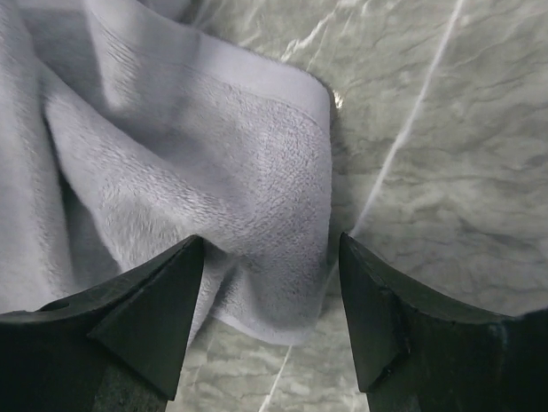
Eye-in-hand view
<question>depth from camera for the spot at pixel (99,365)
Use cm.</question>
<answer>6.8cm</answer>
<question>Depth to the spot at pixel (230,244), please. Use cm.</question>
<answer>14.4cm</answer>
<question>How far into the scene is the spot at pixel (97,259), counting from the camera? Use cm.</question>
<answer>16.5cm</answer>
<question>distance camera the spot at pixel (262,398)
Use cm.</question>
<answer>18.6cm</answer>
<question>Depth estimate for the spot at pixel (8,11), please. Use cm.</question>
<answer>14.3cm</answer>
